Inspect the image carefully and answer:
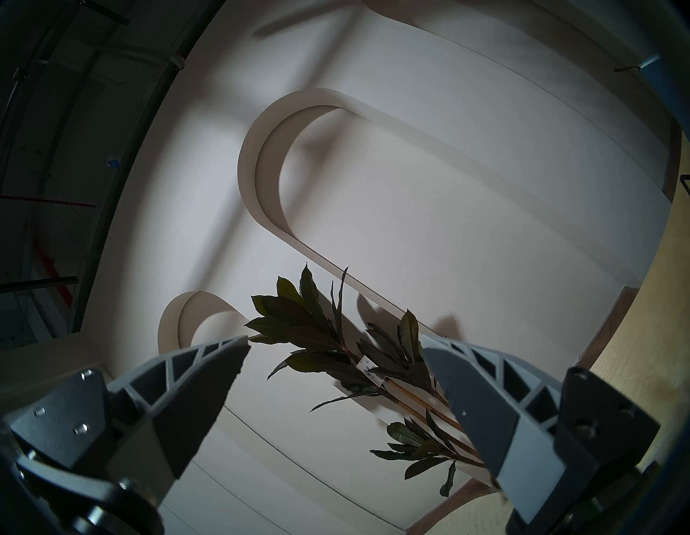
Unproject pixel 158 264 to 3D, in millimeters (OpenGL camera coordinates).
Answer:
(-1160, 10, -1590)

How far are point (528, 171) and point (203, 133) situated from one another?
5.703 ft

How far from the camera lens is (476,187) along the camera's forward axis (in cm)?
127.2

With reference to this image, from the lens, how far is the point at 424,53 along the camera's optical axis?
3.698 feet

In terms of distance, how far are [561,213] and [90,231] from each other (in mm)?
2947

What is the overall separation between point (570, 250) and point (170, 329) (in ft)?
8.07

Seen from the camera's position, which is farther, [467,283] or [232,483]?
[232,483]

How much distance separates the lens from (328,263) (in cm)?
146.7

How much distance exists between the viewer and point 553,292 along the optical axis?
47.26 inches

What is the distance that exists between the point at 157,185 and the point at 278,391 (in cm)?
153.9

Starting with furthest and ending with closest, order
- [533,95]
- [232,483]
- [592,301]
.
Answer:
1. [232,483]
2. [592,301]
3. [533,95]

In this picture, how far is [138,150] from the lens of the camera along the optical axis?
1.66 m

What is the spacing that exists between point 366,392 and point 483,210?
104.6 centimetres

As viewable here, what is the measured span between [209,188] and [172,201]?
30.1cm

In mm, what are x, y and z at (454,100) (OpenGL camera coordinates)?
(537, 764, -1113)

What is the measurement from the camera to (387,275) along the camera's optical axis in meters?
1.43

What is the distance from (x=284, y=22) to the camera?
130.0 centimetres

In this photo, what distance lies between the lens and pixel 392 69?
1173 mm

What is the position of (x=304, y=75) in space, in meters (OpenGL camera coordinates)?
(-0.179, 1.007, -1.286)

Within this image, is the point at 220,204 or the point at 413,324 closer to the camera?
the point at 413,324

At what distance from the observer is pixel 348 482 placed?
5.009 feet

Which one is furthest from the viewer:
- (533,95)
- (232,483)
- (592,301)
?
(232,483)

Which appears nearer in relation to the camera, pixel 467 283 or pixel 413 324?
pixel 413 324
